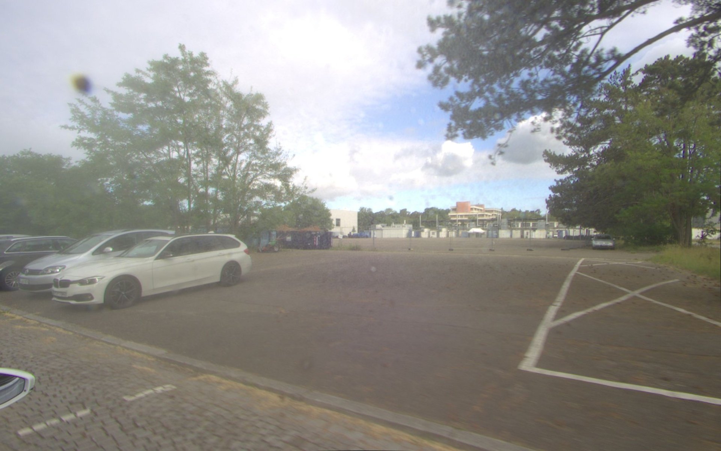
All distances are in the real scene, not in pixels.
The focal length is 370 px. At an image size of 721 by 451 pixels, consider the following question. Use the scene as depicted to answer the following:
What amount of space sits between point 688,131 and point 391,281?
32737mm

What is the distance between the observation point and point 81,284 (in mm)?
7345

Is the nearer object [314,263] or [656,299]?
[656,299]

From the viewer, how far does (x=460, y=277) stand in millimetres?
10724

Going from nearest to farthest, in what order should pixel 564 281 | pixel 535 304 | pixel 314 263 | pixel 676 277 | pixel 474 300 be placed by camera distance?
1. pixel 535 304
2. pixel 474 300
3. pixel 564 281
4. pixel 676 277
5. pixel 314 263

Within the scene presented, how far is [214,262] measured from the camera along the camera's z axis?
9.63m

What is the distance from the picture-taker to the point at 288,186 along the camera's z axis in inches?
821

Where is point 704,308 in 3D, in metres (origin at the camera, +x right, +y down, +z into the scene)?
(6.17, 1.31, 6.62)

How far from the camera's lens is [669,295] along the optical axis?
25.7ft

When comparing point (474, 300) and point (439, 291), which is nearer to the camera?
point (474, 300)

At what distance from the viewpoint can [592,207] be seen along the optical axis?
3774 centimetres

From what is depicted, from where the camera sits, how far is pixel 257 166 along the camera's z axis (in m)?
21.4

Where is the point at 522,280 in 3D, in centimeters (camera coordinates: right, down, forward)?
(442, 125, 1011)

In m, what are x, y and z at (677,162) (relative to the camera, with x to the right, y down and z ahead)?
(25.72, -5.44, 29.96)

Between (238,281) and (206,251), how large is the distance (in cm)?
126

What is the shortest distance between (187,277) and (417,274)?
655cm

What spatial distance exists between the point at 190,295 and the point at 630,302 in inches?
378

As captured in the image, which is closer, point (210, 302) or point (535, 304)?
point (535, 304)

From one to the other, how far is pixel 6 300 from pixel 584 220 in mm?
49714

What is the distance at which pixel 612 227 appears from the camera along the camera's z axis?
4530cm

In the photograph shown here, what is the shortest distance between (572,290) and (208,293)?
877 cm

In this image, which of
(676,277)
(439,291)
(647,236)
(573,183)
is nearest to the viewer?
(439,291)

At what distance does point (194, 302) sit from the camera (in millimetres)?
8059
